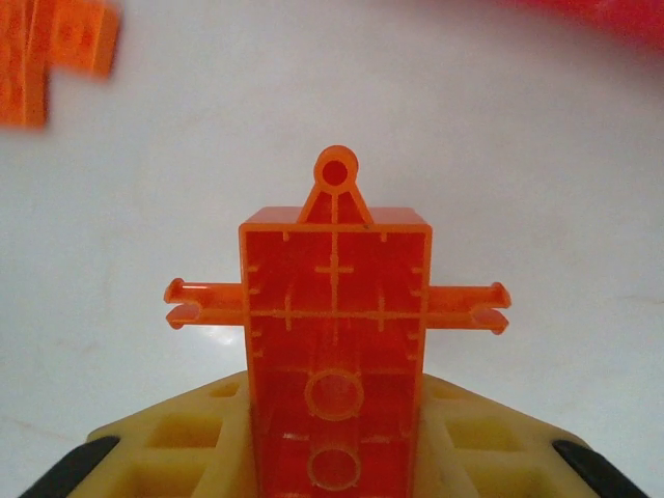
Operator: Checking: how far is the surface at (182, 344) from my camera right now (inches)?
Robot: 7.5 inches
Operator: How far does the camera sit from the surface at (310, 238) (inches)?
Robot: 2.8 inches
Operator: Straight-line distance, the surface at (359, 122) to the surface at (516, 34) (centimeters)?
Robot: 6.9 centimeters
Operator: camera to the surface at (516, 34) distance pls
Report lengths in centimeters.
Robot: 15.7 centimeters
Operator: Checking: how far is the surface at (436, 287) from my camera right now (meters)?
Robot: 0.078 meters
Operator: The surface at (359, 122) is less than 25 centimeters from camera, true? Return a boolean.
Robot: true
